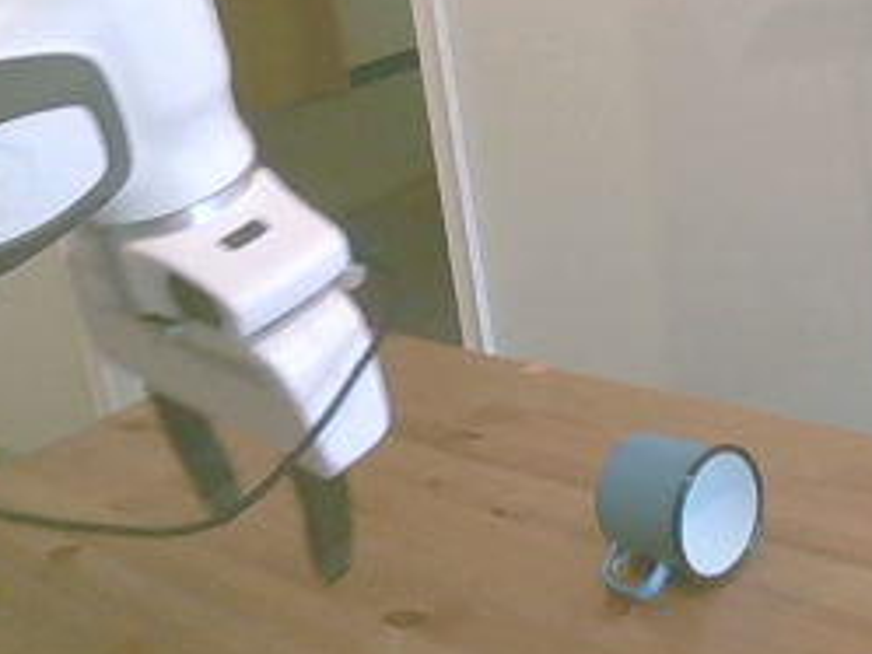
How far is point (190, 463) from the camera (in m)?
0.721
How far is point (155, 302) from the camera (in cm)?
59.3
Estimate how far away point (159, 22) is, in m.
0.556
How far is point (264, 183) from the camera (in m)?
0.619
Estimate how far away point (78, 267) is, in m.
0.684
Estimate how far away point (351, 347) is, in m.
0.593
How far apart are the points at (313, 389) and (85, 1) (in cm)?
18.4
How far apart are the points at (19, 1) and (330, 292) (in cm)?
17.6
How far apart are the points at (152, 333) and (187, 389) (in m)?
0.032
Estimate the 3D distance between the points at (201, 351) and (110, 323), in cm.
8.1
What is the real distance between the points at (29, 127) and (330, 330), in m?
0.152
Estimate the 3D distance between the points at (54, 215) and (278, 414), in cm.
14.2
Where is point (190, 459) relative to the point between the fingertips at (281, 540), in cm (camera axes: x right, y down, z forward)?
-4.8, -4.1, 0.5
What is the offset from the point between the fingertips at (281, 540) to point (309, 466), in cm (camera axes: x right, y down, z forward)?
2.7, -5.6, -8.0
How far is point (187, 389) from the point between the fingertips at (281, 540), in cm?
10.7
